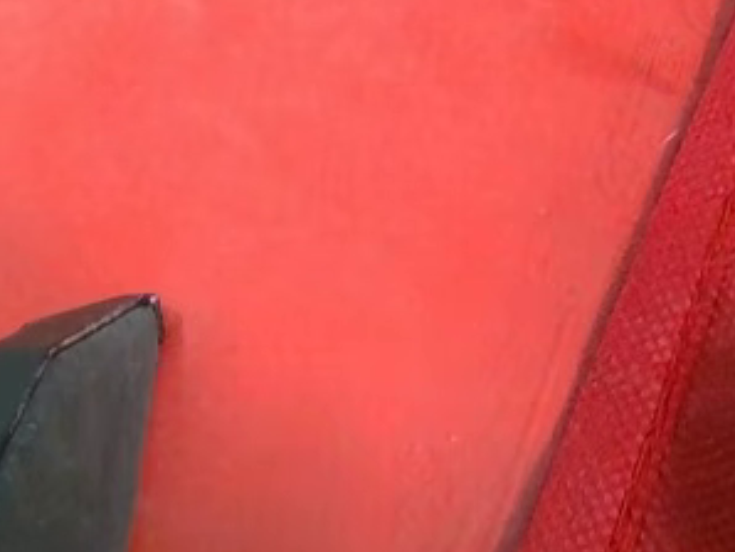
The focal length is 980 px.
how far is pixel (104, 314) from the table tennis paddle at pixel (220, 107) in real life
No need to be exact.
~4 centimeters.
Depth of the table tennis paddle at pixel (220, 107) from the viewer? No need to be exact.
~12 centimeters.
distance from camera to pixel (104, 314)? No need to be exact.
~9 centimeters.
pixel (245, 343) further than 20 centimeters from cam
No.
